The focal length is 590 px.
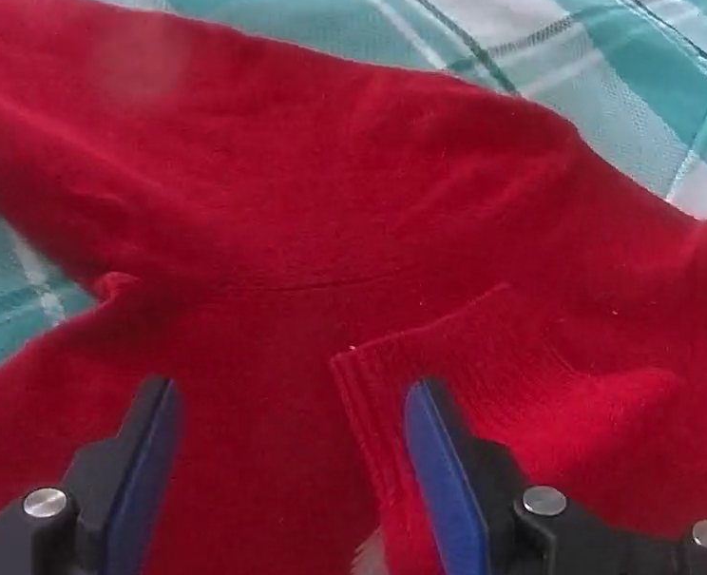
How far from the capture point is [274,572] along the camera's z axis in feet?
0.433

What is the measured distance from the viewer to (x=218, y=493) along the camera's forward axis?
138 mm

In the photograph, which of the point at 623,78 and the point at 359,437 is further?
the point at 623,78

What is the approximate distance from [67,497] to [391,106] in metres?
0.170

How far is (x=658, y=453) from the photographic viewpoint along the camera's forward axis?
0.164 meters

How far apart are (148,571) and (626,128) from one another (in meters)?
0.251

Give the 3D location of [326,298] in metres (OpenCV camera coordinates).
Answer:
(-0.008, 0.003, 0.168)

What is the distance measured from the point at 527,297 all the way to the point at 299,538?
10.1cm

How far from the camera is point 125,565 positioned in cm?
7.5

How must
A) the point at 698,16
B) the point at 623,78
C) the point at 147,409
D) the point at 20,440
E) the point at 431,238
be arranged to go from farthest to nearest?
1. the point at 698,16
2. the point at 623,78
3. the point at 431,238
4. the point at 20,440
5. the point at 147,409

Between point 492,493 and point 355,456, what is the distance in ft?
0.229

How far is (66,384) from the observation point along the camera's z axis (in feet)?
0.464

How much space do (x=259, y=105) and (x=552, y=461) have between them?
0.494 ft

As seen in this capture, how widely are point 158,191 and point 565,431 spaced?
14.2cm

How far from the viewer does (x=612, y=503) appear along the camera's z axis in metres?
0.152

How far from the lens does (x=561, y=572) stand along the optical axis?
67 mm

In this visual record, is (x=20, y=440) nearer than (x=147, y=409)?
No

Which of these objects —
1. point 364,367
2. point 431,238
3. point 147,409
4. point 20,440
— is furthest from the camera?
point 431,238

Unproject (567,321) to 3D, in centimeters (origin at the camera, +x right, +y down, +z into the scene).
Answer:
(7.0, 1.2, 18.1)

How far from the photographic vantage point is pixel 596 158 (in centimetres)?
21.6

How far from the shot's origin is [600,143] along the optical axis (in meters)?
0.229

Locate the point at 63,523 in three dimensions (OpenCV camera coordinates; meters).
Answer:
(-0.040, 0.034, 0.071)
